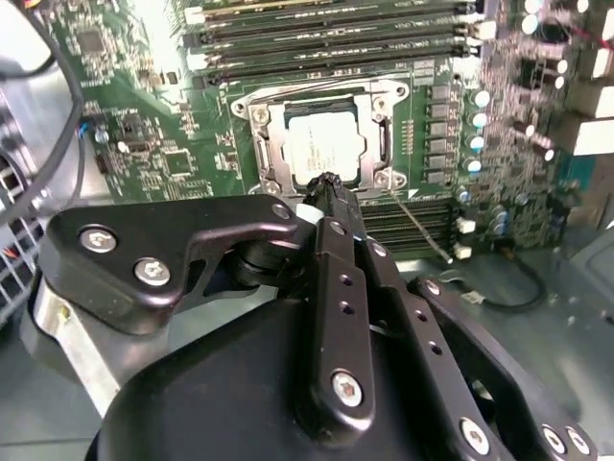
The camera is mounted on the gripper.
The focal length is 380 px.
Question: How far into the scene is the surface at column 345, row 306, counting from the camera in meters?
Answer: 0.086

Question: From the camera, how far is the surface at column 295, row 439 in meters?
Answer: 0.061

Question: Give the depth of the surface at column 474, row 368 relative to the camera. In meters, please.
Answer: 0.104

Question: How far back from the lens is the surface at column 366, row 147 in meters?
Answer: 0.230

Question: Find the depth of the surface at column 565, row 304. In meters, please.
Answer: 0.221

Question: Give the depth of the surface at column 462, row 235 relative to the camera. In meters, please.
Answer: 0.250

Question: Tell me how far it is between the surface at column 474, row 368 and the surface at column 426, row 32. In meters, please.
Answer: 0.176

